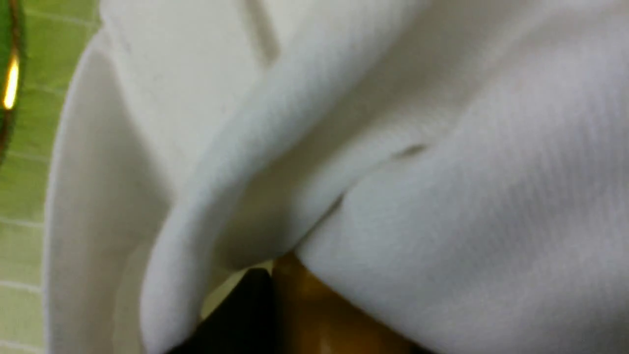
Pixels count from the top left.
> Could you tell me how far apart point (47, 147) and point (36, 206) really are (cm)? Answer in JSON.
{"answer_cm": 4}
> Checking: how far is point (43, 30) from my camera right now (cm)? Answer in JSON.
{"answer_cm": 24}
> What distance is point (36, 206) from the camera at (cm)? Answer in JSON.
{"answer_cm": 26}
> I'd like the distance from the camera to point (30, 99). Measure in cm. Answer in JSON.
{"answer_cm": 24}
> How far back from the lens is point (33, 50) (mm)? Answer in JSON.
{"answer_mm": 241}
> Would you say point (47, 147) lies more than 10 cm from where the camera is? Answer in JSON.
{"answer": true}
